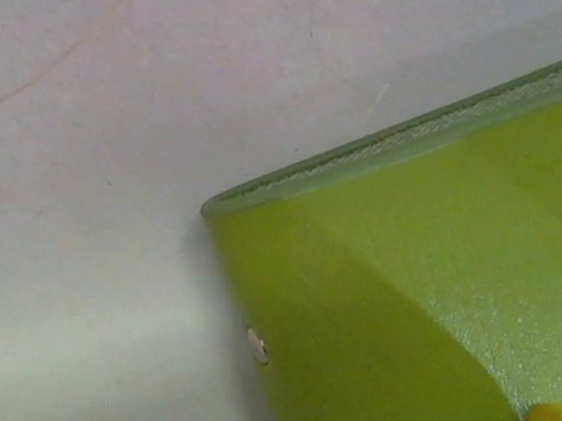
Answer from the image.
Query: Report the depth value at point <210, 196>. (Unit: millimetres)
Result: Roughly 97 millimetres from the viewpoint.
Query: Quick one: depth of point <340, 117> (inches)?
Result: Approximately 4 inches.
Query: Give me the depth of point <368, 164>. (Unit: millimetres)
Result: It's about 85 millimetres away.
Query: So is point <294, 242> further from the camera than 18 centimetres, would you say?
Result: No
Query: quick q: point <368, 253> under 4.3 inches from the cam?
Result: Yes
